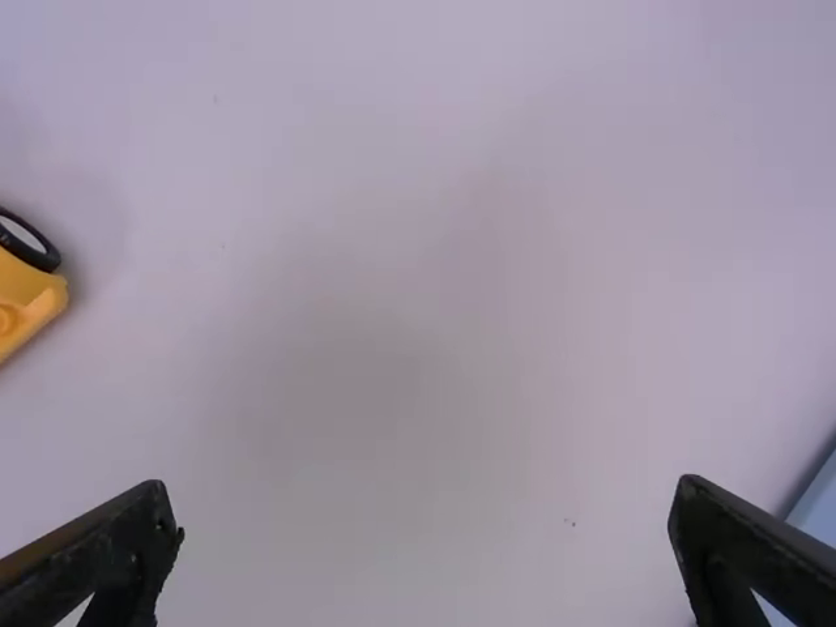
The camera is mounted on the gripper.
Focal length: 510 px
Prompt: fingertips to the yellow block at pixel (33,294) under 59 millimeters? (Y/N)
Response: N

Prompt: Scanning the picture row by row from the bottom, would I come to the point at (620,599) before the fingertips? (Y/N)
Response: Y

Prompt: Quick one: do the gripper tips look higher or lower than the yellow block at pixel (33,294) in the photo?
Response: lower

